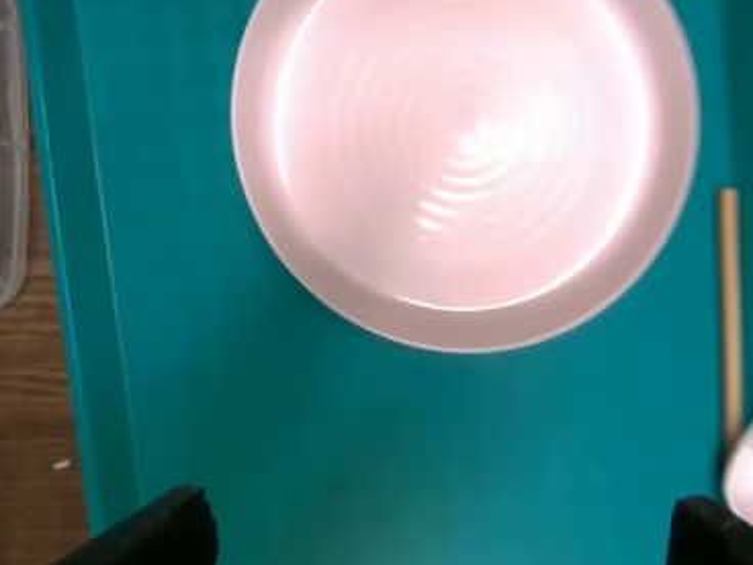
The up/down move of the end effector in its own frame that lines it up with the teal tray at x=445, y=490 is 137 mm down.
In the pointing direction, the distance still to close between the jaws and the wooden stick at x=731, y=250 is 201 mm.
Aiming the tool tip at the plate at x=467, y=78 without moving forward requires 10 mm to the right and 27 mm up.
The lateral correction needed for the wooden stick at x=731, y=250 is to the right.
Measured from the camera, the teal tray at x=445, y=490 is 293 mm away.
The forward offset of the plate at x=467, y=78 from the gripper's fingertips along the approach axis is 218 mm.
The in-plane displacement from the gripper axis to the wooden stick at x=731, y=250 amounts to 128 mm to the right and 43 mm down.
